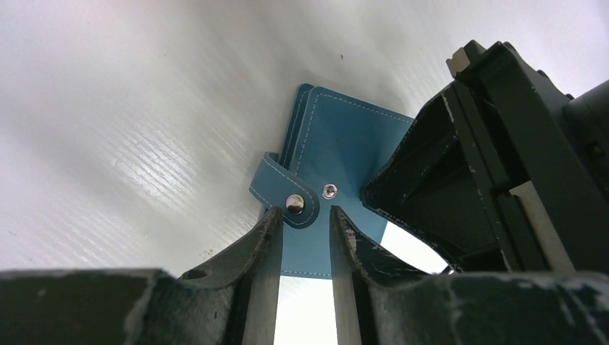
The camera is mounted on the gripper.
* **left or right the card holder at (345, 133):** right
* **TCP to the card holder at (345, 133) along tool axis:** 0.042 m
